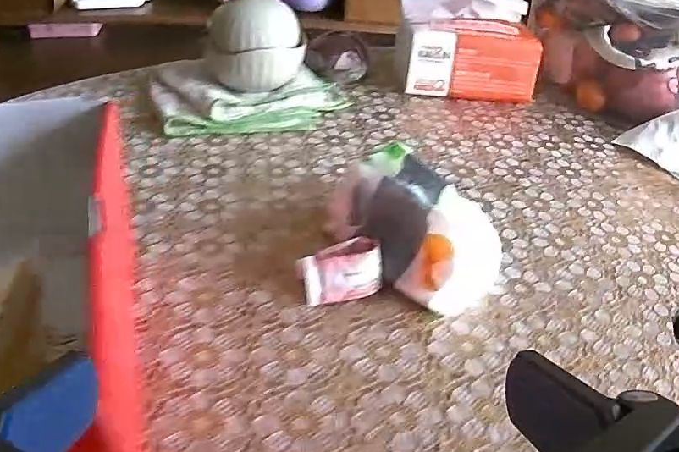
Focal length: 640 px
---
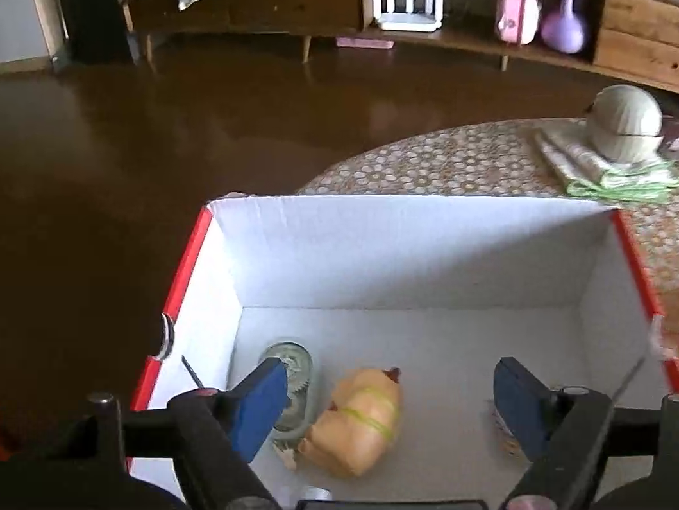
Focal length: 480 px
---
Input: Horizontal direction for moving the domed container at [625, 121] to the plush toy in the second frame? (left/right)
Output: Left
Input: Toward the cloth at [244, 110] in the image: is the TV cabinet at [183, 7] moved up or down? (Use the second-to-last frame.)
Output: Down
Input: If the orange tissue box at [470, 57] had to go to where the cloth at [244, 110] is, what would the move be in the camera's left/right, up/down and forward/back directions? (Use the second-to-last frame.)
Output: Left: 20.0 cm, down: 5.6 cm, back: 3.4 cm
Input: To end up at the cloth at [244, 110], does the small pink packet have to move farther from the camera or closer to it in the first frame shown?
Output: Farther
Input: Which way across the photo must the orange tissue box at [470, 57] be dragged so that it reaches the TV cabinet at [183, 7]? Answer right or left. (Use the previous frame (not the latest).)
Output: Left
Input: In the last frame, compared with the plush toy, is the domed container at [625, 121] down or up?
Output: Up
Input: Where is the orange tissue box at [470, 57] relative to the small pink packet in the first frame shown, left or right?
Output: Right
